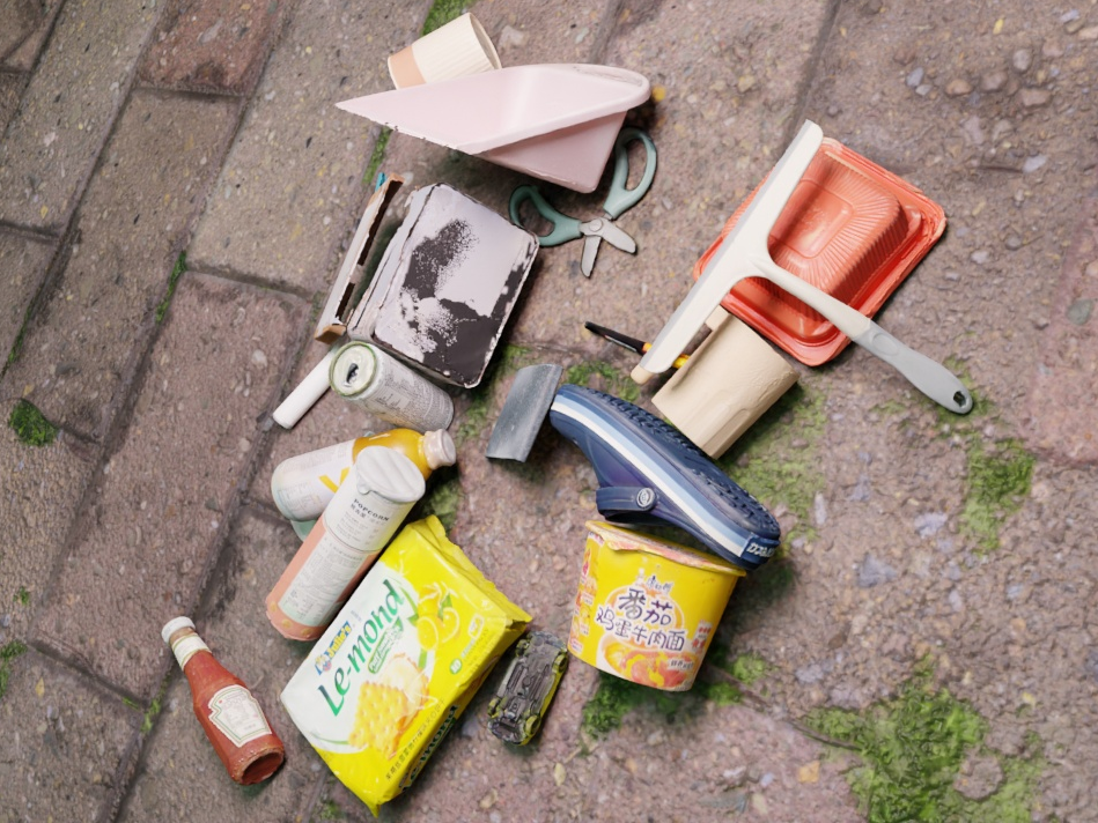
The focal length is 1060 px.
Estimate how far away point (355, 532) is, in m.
0.997
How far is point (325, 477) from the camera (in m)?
1.119
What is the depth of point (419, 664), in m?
0.971
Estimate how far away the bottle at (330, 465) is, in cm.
107.2
